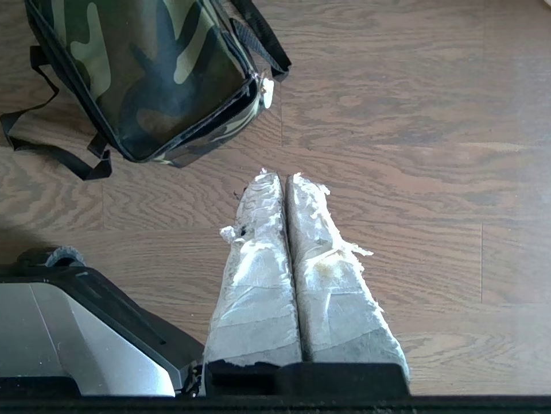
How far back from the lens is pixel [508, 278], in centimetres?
It's 62.2 cm away.
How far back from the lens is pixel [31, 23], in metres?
The camera is 0.451 m from pixel [31, 23].
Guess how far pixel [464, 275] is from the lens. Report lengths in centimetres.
61.9 cm.
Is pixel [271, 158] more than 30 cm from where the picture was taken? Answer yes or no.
Yes
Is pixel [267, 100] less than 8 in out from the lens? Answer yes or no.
No
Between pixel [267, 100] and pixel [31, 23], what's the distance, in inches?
Roughly 12.5 in.
